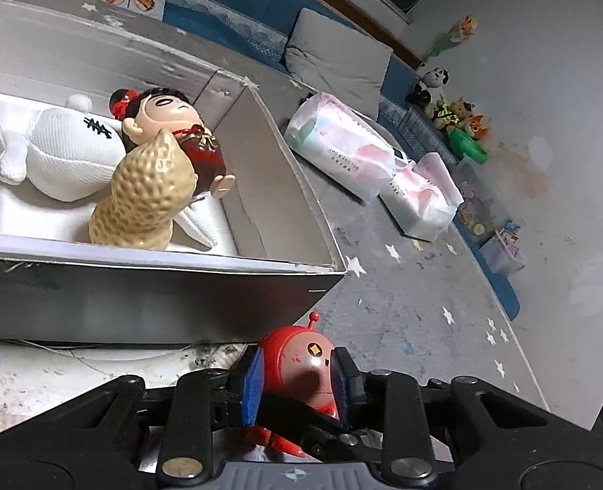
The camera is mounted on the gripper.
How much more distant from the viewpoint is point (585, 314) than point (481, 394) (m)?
Around 1.46 meters, I think.
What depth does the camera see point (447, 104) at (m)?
Roughly 2.31 meters.
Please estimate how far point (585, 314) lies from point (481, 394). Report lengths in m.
2.02 meters
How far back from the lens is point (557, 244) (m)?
That's 1.71 meters.
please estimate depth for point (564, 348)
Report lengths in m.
Roughly 1.60 meters.
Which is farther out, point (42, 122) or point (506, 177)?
point (506, 177)
